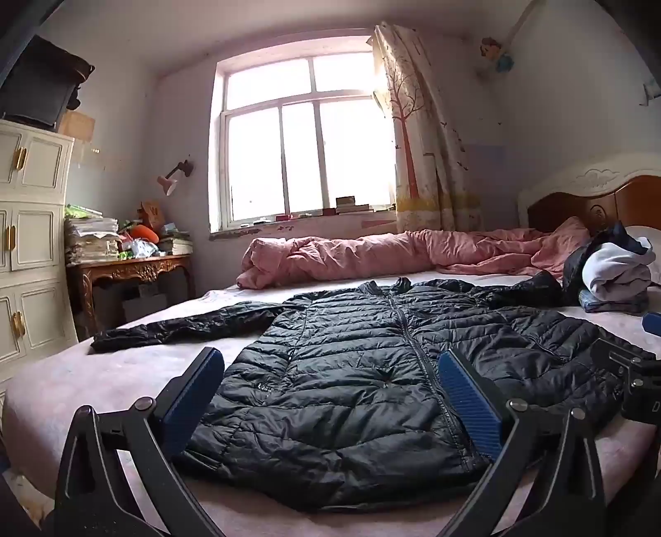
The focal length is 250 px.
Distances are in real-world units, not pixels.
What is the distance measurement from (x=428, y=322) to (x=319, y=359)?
0.210 meters

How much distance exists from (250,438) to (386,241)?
3.850 feet

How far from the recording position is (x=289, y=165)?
5.533 feet

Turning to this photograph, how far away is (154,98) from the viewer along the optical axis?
1505 millimetres

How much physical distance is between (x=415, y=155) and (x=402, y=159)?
8.6 cm

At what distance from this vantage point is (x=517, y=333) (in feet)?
0.958

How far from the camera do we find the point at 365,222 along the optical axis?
1.512 metres

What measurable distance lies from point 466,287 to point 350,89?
1798mm

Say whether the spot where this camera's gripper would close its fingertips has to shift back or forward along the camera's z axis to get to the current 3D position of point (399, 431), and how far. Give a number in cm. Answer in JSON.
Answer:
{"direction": "forward", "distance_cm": 2.3}

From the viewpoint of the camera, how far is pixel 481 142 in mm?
1385

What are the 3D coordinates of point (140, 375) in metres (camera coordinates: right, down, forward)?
(-0.274, 0.146, 0.272)

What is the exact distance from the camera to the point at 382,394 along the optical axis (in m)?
0.212

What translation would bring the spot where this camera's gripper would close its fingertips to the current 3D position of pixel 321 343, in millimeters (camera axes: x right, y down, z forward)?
(-11, 69, 245)

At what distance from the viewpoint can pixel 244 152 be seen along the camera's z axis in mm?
1699

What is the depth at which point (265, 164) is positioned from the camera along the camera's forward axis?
169.8cm

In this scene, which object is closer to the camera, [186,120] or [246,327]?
[246,327]

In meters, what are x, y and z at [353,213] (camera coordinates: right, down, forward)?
(0.153, -0.378, 1.517)

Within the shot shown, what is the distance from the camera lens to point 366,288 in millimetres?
740

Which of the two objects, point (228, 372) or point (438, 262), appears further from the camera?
point (438, 262)

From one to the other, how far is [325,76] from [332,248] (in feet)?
5.086

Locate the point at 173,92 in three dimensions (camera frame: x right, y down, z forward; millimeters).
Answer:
(-1399, -1649, 1510)

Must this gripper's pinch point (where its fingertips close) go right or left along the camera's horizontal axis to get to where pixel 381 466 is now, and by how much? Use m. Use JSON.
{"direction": "right", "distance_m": 0.033}

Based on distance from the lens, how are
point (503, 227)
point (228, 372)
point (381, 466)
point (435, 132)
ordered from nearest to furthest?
point (381, 466) → point (228, 372) → point (435, 132) → point (503, 227)

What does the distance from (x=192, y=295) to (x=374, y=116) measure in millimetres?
1840

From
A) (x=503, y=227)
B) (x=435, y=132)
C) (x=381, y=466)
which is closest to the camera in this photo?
(x=381, y=466)

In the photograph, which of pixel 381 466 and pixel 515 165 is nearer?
pixel 381 466

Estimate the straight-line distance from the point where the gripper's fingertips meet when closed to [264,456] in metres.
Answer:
0.097
